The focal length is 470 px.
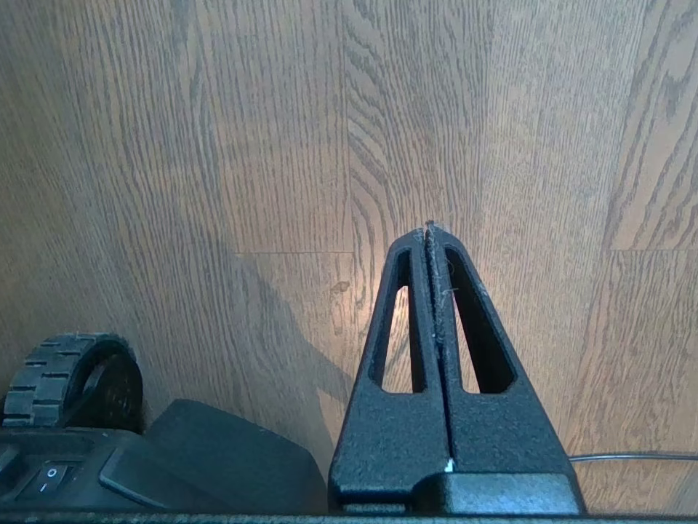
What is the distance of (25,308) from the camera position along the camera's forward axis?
54.2 cm

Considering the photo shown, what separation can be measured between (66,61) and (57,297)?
0.246 metres

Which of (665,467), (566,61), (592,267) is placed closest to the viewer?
(566,61)

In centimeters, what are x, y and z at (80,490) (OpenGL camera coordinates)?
(-17.8, -15.3, -32.6)

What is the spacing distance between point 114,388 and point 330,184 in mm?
304

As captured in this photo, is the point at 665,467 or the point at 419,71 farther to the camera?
the point at 665,467

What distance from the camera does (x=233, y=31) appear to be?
0.405 metres

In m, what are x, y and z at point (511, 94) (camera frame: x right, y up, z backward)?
(0.141, 0.145, -0.397)

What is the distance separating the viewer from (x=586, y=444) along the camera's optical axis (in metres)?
0.534

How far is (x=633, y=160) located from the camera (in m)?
0.405

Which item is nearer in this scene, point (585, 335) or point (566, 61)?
point (566, 61)

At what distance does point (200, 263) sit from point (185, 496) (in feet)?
0.738

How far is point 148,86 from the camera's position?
43.1 centimetres

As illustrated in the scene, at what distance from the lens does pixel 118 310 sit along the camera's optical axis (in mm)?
532

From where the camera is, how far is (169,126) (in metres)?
0.444

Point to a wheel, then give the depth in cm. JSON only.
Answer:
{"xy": [69, 378], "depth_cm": 44.4}

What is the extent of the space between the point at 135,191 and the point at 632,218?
48.0 cm

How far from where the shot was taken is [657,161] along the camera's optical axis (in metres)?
0.403
